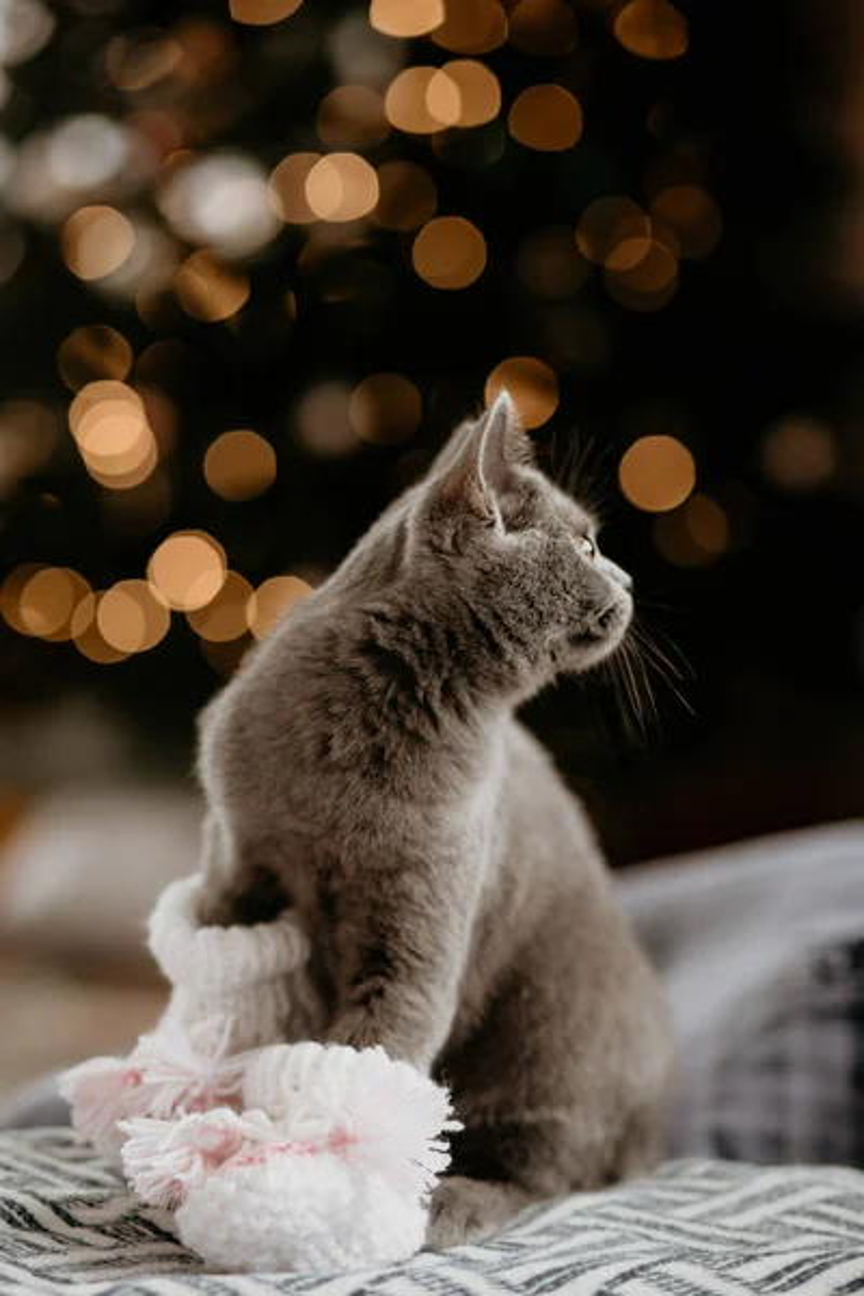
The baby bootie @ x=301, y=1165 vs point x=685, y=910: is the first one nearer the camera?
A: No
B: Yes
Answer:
B
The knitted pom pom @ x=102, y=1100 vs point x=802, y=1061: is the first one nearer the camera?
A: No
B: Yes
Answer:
B
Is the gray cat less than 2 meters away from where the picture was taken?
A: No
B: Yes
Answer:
B
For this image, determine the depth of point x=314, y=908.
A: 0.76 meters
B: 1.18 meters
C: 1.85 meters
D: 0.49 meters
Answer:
A
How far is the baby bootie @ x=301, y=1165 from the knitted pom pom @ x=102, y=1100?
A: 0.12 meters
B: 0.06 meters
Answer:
A
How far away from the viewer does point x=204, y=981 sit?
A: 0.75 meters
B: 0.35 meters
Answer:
A
